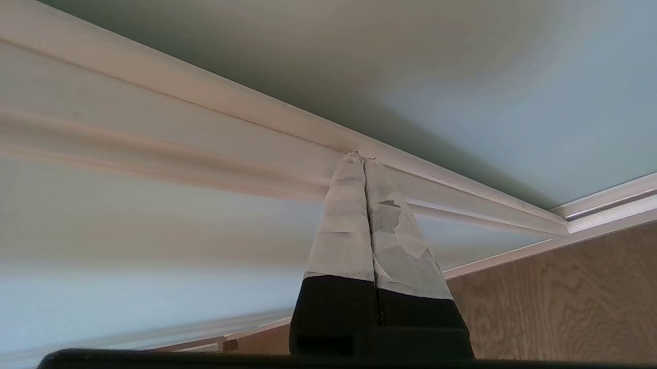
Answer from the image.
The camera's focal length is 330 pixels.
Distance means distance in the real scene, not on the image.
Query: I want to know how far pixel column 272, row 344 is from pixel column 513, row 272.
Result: ~0.746 m.
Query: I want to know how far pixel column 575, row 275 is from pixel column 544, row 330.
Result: ~0.112 m.
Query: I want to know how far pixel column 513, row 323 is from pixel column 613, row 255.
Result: ~0.204 m.
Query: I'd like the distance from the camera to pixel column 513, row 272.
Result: ~0.631 m.
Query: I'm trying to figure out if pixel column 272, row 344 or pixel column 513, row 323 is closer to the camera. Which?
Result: Pixel column 513, row 323.
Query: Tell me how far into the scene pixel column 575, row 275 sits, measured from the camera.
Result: ~0.567 m.
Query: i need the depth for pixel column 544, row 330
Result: ~0.582 m.
